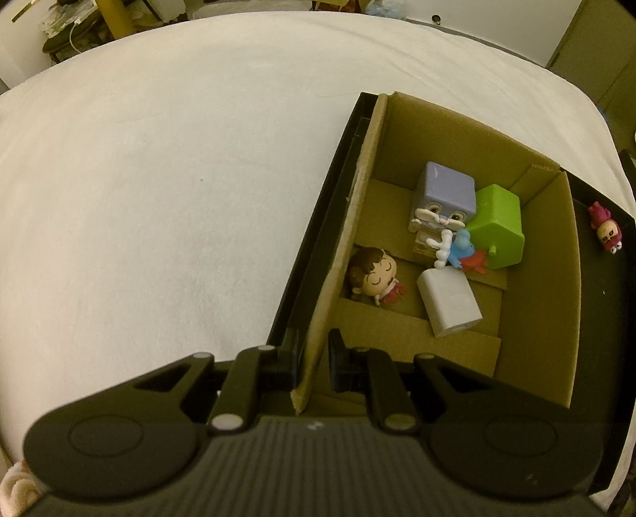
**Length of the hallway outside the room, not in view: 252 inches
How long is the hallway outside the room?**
The hallway outside the room is 252 inches long.

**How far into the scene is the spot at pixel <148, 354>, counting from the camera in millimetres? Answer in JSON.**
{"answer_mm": 199}

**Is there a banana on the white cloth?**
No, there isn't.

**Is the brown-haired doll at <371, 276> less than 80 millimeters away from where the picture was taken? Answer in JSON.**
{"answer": false}

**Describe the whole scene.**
A black gripper reaches in from the bottom of the view over a surface covered with a white cloth. On the right, an open cardboard box with small toys and blocks inside sits on something black and tray-like. A small pink figure lies outside the box, near the right edge.

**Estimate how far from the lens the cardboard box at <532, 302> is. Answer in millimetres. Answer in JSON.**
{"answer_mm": 158}

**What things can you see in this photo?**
There is a cardboard box holding a brown-haired doll figure, a green block, a white block, a grayish-purple block and some small colorful toys, plus a pink figure, a black tray-like surface, a white cloth and a black gripper.

